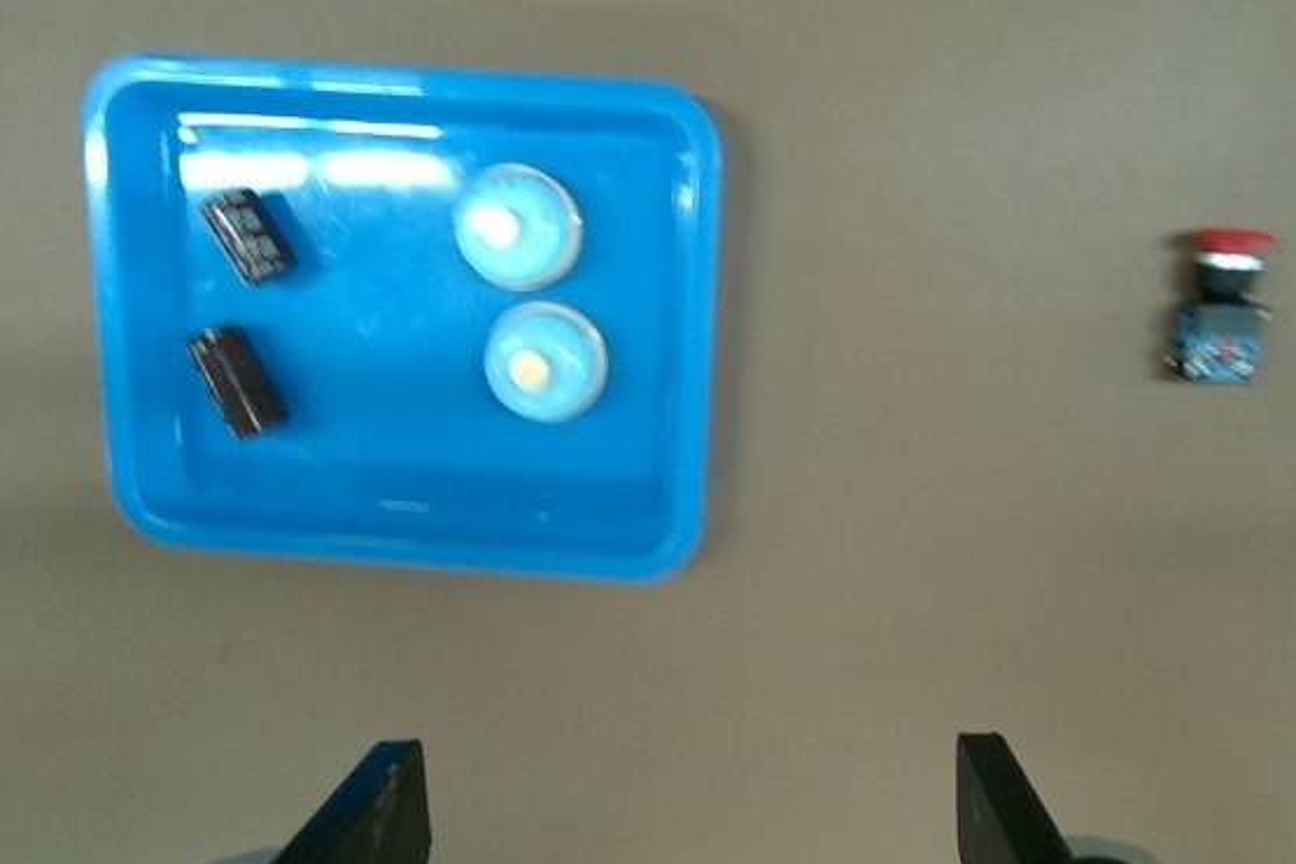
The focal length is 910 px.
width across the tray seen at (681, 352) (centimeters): 32.9
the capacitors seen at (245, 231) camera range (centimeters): 47.0
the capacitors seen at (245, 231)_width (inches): 1.2
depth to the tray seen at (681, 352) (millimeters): 474
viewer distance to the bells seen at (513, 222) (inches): 17.7
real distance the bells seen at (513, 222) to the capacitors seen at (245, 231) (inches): 5.8
